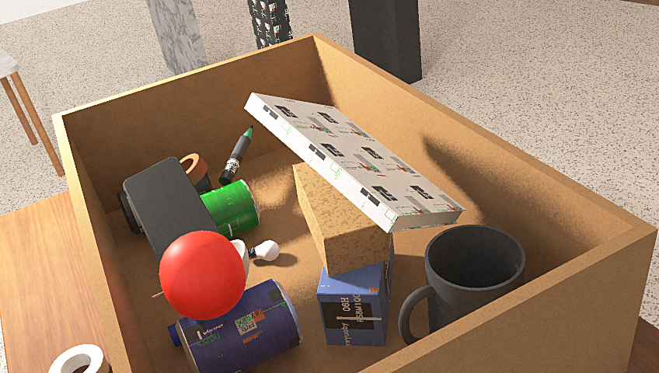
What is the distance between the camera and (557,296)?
42.5cm

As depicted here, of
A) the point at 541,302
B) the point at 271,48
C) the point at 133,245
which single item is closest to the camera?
the point at 541,302

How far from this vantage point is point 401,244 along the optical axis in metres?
0.73

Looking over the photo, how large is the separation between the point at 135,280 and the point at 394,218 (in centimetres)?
39.9

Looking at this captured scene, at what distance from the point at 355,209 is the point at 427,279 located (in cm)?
9.8

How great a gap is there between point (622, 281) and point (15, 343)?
2.117 ft

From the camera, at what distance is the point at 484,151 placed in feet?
1.96

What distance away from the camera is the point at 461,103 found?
7.567ft

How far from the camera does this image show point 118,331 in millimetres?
439

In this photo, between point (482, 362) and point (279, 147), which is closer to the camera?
point (482, 362)

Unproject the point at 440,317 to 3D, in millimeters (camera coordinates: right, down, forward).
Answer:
(102, 120, 541)

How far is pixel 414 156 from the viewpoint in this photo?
2.431 feet

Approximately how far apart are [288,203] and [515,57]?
2039mm

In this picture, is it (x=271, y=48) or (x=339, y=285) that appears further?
(x=271, y=48)

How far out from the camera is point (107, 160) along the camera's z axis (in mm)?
839

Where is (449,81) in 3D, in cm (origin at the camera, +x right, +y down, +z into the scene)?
(50.6, -44.0, 247.7)

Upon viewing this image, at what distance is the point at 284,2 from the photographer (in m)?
1.65

